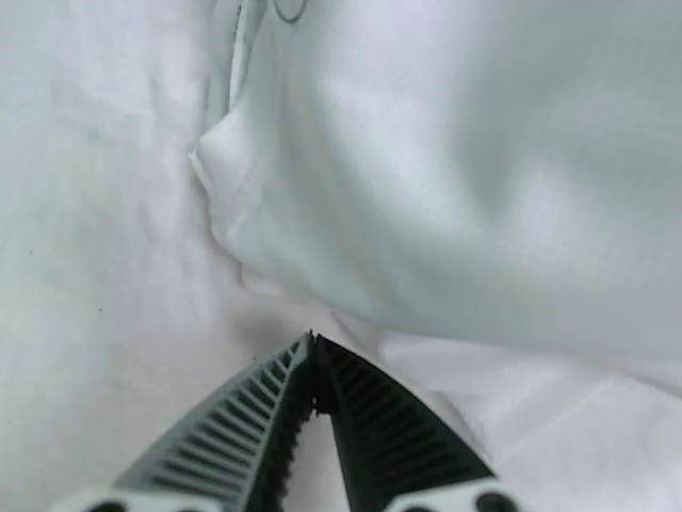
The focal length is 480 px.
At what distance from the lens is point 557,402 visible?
13.1 centimetres

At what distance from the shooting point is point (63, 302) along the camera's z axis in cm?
16.6

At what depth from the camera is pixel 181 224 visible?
16.4 centimetres

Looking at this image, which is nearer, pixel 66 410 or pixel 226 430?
pixel 226 430

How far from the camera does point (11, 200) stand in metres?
0.177

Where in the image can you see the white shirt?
[480, 160]

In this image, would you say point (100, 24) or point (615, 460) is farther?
point (100, 24)

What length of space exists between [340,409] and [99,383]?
9.2 centimetres

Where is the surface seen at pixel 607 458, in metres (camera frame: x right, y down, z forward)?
(0.070, 0.053, 0.126)

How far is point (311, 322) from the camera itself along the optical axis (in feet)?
0.486

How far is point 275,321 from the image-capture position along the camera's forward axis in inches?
5.91

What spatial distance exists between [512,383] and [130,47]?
0.176 metres

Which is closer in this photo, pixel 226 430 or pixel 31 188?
pixel 226 430

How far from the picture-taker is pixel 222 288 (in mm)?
156

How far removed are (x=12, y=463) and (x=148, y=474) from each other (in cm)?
10.9

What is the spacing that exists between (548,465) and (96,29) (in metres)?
0.214

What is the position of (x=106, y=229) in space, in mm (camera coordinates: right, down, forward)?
(-82, -10, 168)

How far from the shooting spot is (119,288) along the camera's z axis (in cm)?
16.3
